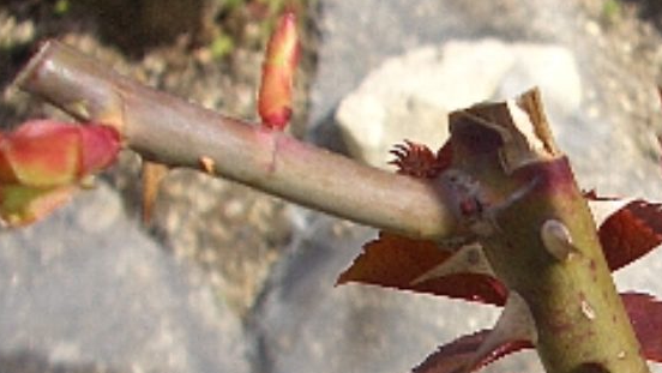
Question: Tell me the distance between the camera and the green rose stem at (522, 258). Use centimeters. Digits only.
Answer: 24.6

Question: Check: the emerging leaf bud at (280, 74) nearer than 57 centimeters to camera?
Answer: Yes

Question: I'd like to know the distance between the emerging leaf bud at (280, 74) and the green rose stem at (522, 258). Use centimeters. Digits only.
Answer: 3.7

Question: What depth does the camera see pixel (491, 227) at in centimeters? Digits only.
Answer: 24.3

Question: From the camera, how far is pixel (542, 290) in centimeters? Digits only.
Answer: 24.7

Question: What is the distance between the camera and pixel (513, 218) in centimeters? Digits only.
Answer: 24.3

